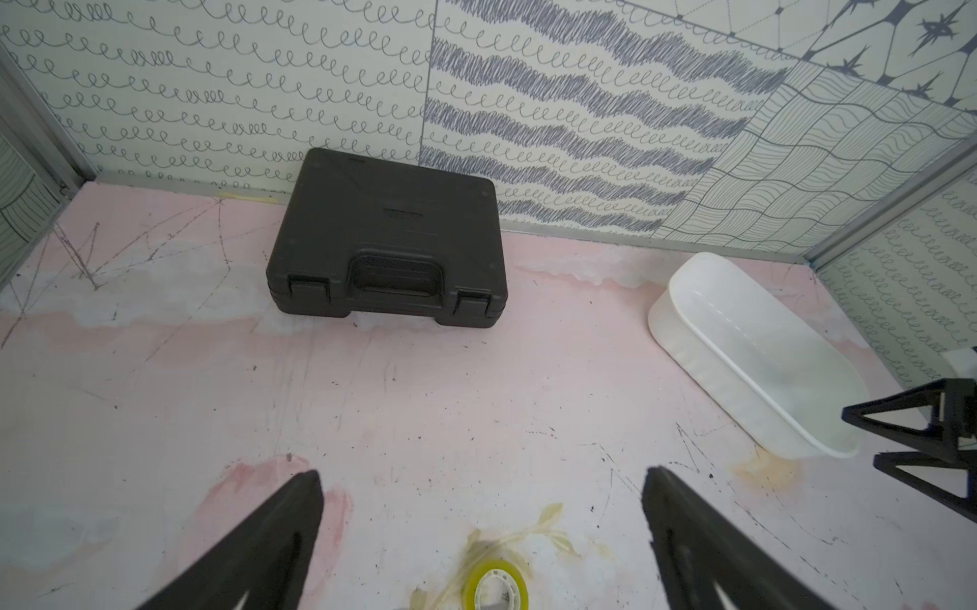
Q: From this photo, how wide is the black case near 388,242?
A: 22 centimeters
